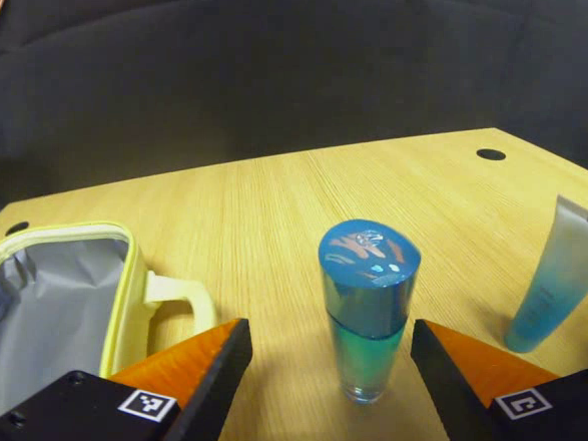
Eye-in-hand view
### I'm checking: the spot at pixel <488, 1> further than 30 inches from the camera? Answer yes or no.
no

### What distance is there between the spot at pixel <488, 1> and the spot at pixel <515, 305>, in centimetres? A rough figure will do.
58

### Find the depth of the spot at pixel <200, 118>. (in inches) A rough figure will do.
18

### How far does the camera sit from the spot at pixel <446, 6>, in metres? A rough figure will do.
0.38

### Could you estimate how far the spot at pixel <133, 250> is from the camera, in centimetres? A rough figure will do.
24

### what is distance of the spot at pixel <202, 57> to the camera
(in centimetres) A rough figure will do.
40

